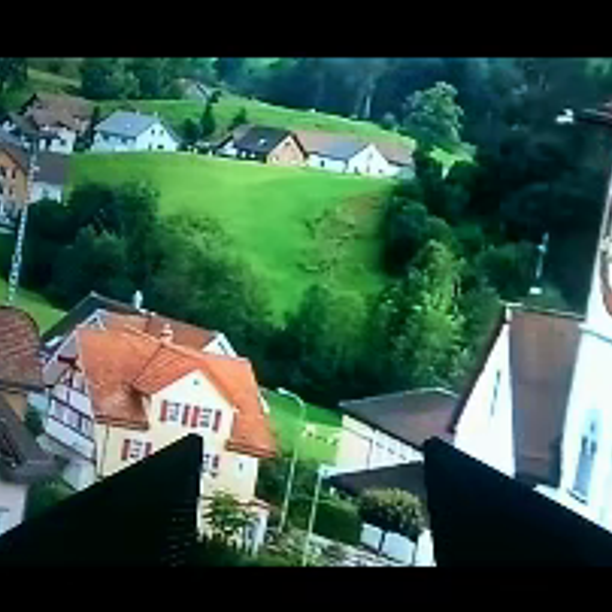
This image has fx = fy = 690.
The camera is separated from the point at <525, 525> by 0.115 metres.
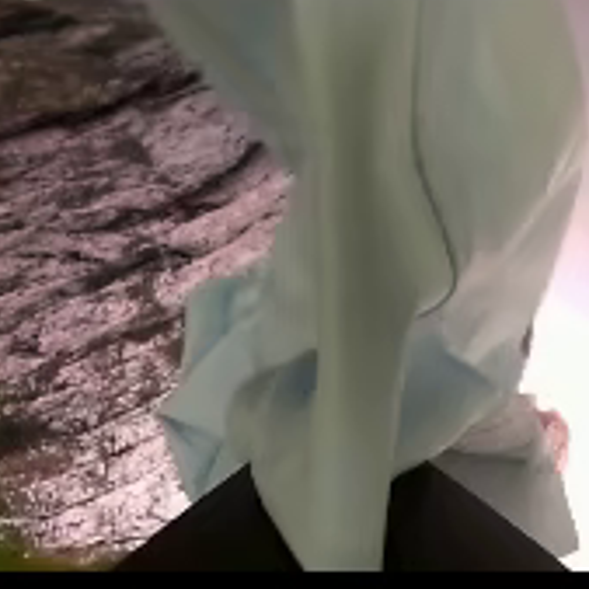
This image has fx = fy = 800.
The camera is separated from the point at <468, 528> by 0.119 metres.
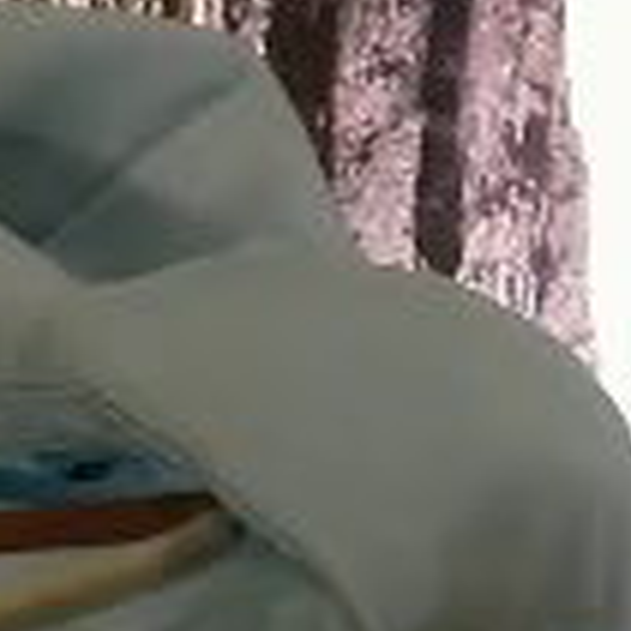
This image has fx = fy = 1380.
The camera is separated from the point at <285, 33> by 0.472 metres.
